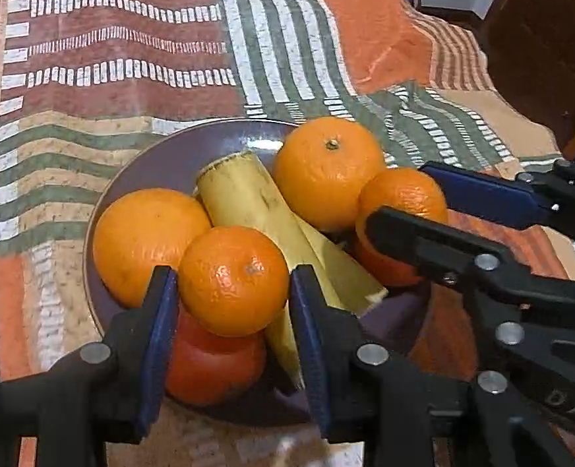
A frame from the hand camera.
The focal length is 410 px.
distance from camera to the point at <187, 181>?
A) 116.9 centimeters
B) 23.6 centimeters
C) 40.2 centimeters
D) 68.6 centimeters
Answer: B
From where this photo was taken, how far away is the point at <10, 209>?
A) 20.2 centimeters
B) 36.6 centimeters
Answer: A
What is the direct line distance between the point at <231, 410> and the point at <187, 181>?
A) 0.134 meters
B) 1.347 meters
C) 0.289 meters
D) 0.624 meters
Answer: A
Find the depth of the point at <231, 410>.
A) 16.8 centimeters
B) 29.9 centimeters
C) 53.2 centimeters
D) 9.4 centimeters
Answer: A
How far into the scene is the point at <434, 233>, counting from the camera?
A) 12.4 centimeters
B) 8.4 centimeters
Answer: A
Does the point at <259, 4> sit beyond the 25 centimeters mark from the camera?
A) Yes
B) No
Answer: A
